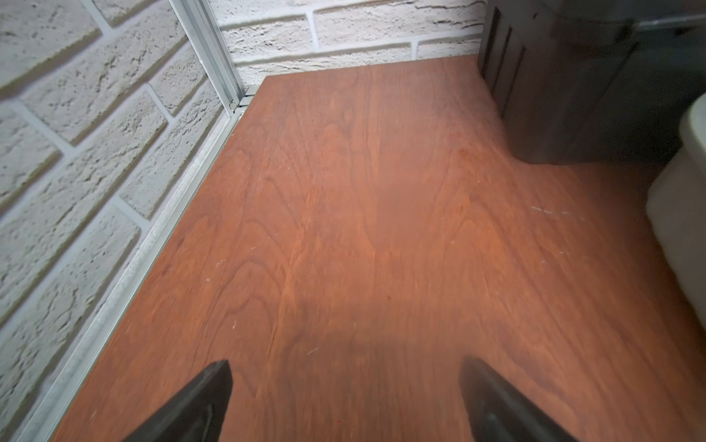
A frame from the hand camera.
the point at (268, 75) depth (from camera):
0.414 meters
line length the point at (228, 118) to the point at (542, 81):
0.407 meters
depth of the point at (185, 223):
0.243 meters
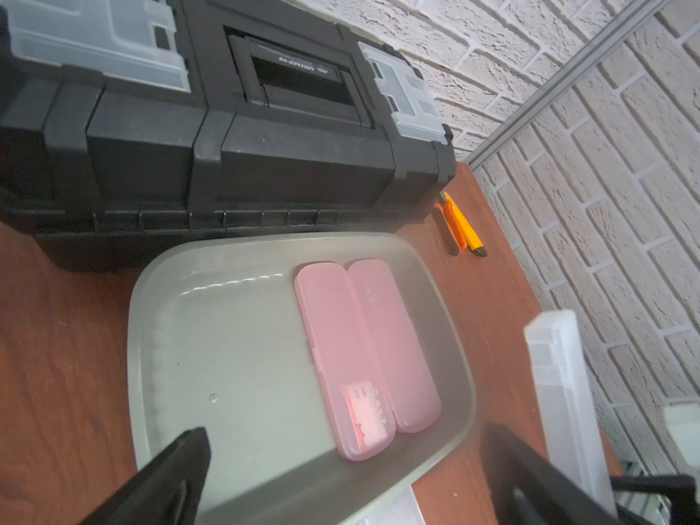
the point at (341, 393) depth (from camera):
0.320 meters
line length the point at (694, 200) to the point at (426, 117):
0.528 meters
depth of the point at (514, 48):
0.547 meters
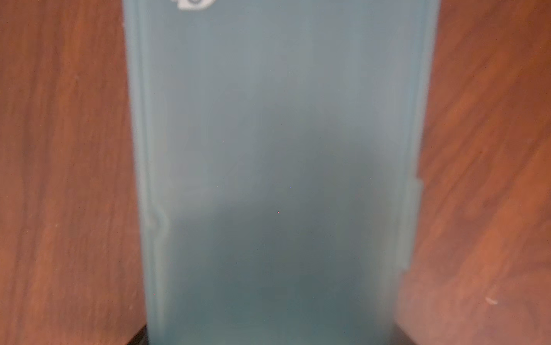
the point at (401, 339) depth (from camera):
0.078 meters
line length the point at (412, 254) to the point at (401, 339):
0.027 meters
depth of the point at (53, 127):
0.086 meters
